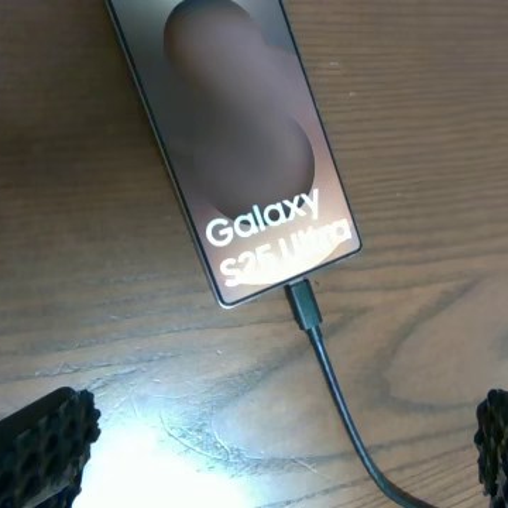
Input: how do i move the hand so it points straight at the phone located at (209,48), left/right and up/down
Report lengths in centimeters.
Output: left: 3.4 cm, up: 6.5 cm
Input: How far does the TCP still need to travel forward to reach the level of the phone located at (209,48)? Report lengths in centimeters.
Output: 15.0 cm
